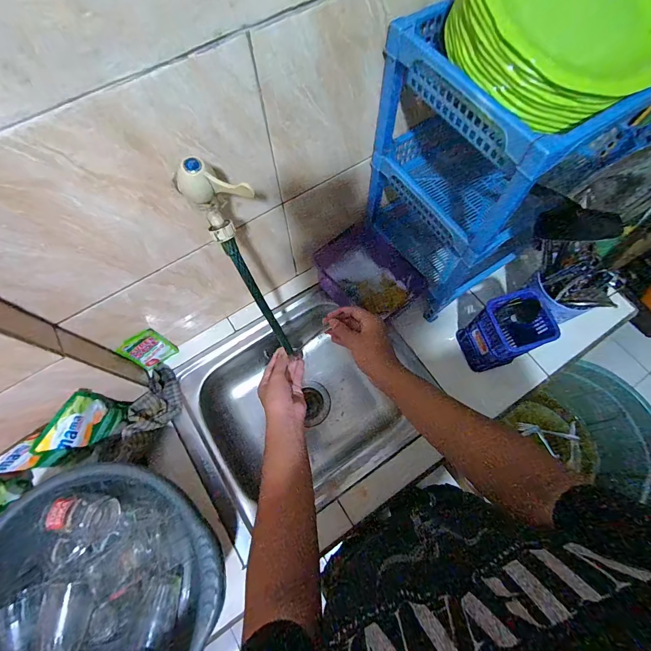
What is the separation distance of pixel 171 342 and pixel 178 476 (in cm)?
26.9

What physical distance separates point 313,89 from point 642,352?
77.06 inches

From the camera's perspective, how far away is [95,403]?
0.60 meters

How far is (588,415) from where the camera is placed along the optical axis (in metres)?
0.96

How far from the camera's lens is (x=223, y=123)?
1.344ft

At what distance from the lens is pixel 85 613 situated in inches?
19.30

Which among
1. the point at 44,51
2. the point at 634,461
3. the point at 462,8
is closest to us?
the point at 44,51

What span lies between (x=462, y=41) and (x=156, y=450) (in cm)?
79.8

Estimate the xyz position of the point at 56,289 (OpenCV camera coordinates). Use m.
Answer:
(-0.368, -0.050, 0.463)

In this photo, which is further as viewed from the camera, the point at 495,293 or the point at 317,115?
the point at 495,293

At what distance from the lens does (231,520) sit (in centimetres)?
64.2

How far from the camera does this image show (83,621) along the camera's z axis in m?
0.49

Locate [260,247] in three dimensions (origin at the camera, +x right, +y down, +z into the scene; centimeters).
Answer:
(-12.2, -14.7, 63.8)

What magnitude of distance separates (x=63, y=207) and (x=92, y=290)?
14.5 centimetres

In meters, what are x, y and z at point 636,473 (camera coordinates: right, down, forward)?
(0.828, 0.395, 0.901)

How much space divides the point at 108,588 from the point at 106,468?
0.568ft

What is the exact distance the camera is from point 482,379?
33.08 inches

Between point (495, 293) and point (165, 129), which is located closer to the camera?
point (165, 129)

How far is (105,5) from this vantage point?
0.27 meters

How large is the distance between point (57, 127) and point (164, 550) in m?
0.63

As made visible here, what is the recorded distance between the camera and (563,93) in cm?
35.6

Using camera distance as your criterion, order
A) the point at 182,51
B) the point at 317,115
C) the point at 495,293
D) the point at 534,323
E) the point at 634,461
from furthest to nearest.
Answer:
the point at 634,461, the point at 495,293, the point at 534,323, the point at 317,115, the point at 182,51

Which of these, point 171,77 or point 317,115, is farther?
point 317,115
